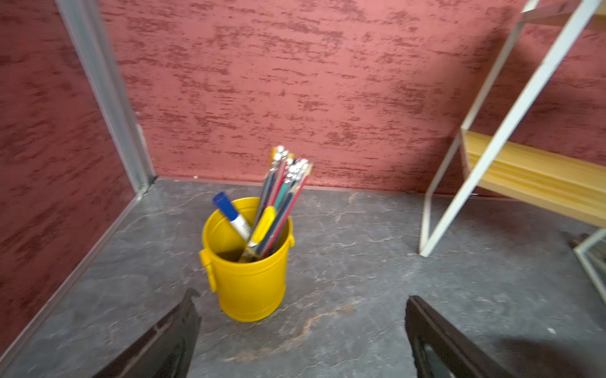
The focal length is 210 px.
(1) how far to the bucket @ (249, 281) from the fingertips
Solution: Approx. 13.8 cm
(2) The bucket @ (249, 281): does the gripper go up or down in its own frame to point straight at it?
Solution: Down
